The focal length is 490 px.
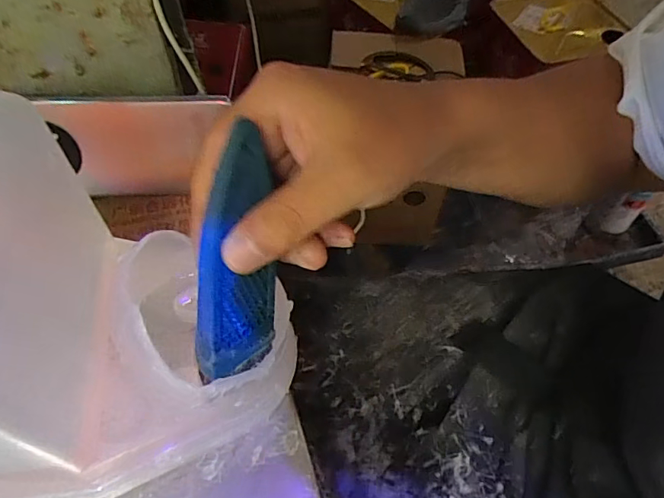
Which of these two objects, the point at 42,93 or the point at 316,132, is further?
the point at 42,93

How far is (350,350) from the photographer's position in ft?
1.36

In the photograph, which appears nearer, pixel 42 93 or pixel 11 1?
pixel 11 1

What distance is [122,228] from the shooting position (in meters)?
0.36

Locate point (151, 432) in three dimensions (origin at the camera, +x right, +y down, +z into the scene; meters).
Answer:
(-0.088, 0.090, 0.237)

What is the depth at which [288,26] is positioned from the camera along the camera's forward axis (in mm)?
1153

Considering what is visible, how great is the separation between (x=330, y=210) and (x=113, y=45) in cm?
22.1

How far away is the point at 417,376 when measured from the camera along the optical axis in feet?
1.29

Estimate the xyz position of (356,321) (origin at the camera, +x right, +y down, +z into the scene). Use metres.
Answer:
(0.022, 0.065, 0.432)

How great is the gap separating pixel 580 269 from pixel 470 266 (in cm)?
60.3

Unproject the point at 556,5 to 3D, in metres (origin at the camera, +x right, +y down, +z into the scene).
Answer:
(0.469, -0.510, 1.014)

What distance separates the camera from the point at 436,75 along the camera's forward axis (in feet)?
2.87

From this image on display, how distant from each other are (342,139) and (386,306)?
0.27m

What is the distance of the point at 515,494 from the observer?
0.34 meters

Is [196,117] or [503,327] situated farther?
[503,327]

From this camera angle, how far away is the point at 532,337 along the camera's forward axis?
393 mm

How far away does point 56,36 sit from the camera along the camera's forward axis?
0.30 m

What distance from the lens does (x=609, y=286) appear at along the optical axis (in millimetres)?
451

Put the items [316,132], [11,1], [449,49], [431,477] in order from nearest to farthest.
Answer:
[316,132] < [11,1] < [431,477] < [449,49]

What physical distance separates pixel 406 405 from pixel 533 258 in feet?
2.61

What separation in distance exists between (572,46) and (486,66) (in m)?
0.18

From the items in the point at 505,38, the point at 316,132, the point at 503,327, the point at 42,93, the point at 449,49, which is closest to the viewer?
the point at 316,132

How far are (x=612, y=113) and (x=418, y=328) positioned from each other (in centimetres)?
22.0
